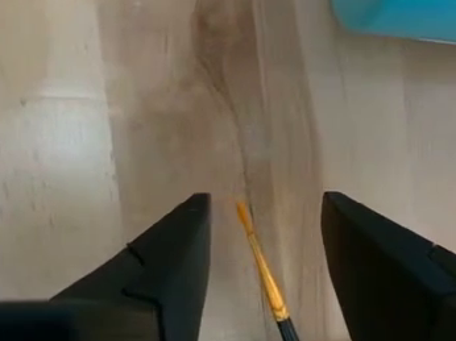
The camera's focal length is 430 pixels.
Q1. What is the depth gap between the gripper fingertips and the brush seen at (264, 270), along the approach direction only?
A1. 0.8 centimetres or so.

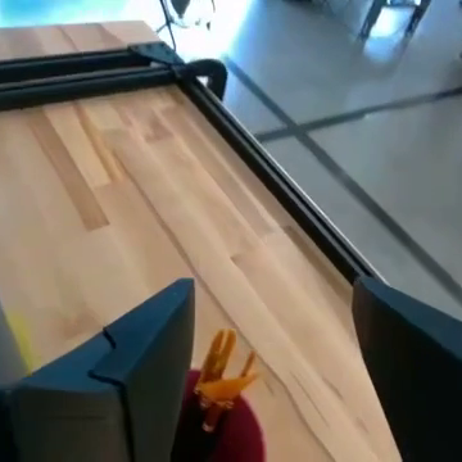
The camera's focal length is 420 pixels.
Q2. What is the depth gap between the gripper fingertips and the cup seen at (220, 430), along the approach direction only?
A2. 6.3 centimetres or so.

